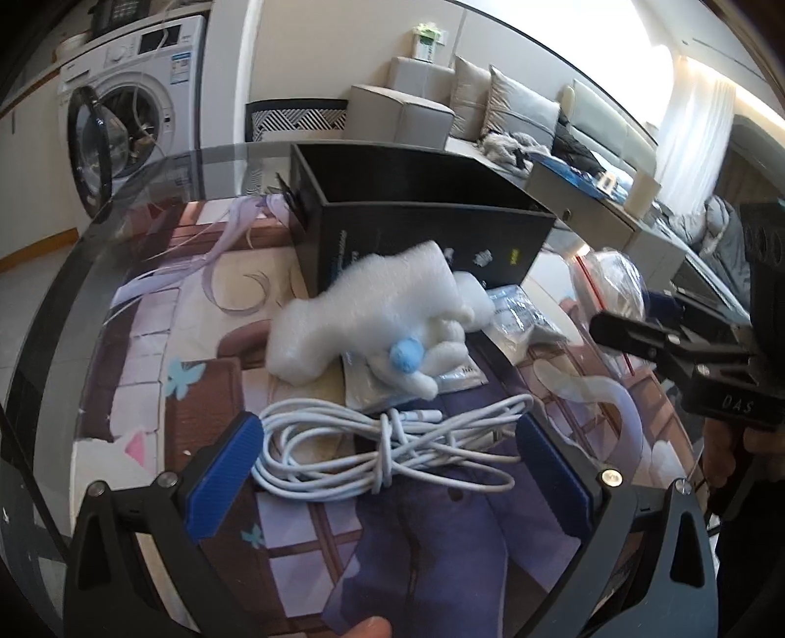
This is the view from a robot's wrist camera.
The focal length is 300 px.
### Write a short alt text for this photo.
A gripper reaches toward a coiled white cable on a cluttered table with an open black box and white foam.

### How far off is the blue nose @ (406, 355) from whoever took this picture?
4.6 in

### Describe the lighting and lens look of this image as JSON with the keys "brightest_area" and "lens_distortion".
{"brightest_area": "upper right", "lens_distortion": "strong wide-angle curve"}

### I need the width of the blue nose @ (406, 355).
0.5 in

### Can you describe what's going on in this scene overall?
A dark gripper with blue pads is positioned around a bundled white cable on a table covered with a printed picture. Behind the cable are white foam pieces, clear plastic bags and an open black box, while another black gripper is held at the right. The room beyond has a front-loading washing machine with its door open, a sofa with cushions and a pale curtain.

